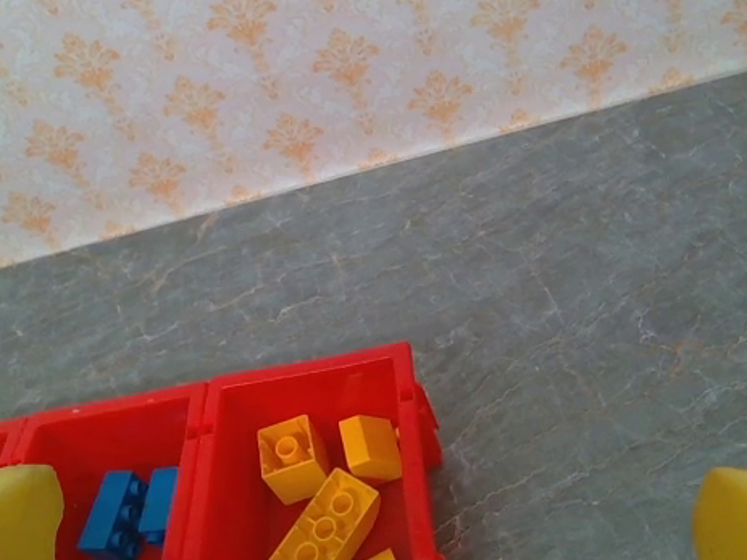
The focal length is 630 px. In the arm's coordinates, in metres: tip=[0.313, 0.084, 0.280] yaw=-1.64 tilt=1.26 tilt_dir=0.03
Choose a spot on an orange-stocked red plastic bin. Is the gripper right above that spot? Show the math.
Orange-stocked red plastic bin: at (236, 523)
Where the gripper would land: below the picture
Gap right in the picture: about -0.146 m
Gap up in the picture: about 0.101 m
Picture right, in the arm's axes = (cos(yaw), sin(yaw)) = (cos(-1.64), sin(-1.64)) = (-0.069, -0.998)
Picture up, in the arm's axes = (-sin(yaw), cos(yaw)) = (0.998, -0.069)
Move = gap right * picture right + gap up * picture up = -0.146 * (-0.069, -0.998) + 0.101 * (0.998, -0.069) = (0.111, 0.139) m
New position = tip + move = (0.313, 0.084) + (0.111, 0.139) = (0.424, 0.223) m
Length of the move = sqrt(0.111^2 + 0.139^2) = 0.178 m
Lined up (within 0.02 m)? 0.178 >= 0.02, so no
